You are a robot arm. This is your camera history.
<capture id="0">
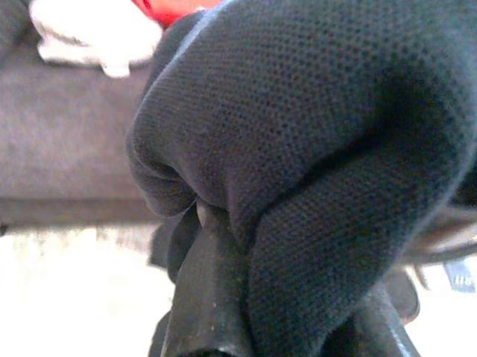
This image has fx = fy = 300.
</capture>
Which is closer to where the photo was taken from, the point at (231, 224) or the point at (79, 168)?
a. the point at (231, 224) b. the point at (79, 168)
a. the point at (231, 224)
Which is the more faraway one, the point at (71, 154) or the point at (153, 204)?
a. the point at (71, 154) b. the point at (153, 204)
a. the point at (71, 154)
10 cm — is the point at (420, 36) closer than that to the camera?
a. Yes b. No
a. Yes
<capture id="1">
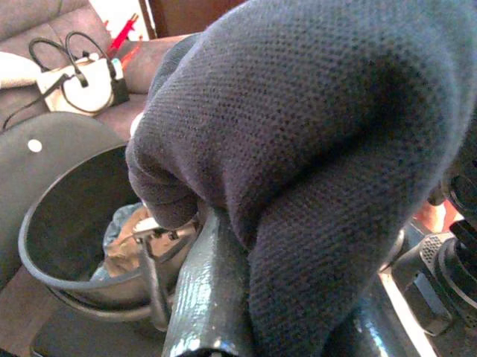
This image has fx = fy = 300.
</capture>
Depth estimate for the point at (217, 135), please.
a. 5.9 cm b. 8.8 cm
a. 5.9 cm
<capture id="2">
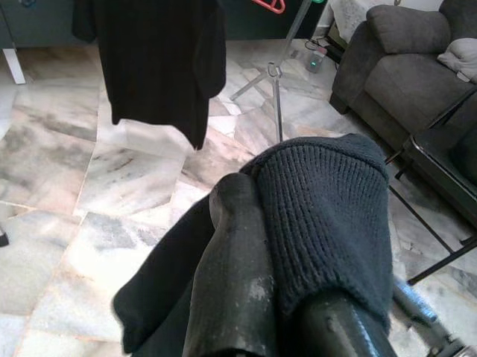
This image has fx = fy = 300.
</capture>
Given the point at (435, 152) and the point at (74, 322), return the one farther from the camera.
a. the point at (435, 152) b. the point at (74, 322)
a. the point at (435, 152)
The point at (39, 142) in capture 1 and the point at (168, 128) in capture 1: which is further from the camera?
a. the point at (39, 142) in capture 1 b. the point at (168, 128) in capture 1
a. the point at (39, 142) in capture 1
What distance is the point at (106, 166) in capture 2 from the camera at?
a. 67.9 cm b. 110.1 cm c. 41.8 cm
b. 110.1 cm
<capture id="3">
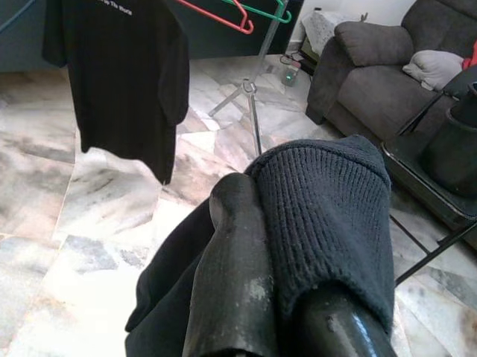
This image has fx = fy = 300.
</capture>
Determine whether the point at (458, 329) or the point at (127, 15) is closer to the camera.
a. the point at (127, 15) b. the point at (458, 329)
a. the point at (127, 15)
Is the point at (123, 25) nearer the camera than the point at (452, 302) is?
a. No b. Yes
b. Yes
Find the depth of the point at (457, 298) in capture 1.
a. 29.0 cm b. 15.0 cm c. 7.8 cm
a. 29.0 cm
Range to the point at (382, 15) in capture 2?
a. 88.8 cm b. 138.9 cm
b. 138.9 cm
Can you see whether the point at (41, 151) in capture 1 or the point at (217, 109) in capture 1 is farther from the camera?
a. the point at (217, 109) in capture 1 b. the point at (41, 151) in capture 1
b. the point at (41, 151) in capture 1
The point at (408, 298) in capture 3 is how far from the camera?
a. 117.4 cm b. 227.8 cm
a. 117.4 cm
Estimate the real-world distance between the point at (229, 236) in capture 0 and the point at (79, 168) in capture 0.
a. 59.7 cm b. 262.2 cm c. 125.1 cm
a. 59.7 cm
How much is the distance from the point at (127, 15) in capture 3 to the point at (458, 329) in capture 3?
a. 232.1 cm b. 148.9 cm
b. 148.9 cm
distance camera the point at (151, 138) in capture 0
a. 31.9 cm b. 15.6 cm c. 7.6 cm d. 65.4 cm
c. 7.6 cm
